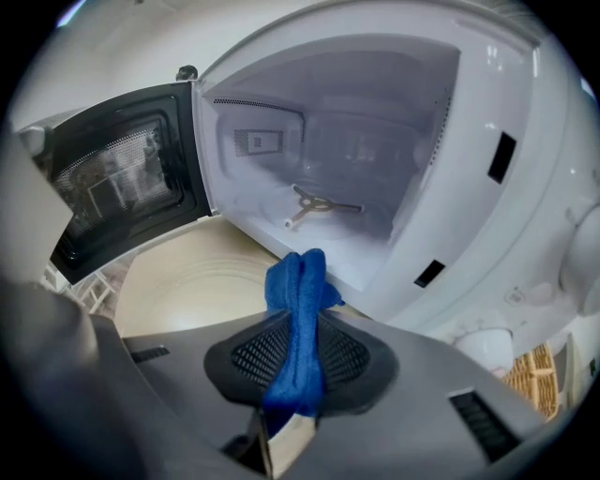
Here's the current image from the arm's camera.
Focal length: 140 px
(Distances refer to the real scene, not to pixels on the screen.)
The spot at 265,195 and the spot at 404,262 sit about 27 centimeters from each other.
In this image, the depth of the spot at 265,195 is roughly 29 centimeters.
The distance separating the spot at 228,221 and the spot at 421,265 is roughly 29 centimeters.
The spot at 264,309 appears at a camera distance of 15 centimeters.
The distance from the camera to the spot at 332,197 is 29 centimeters.
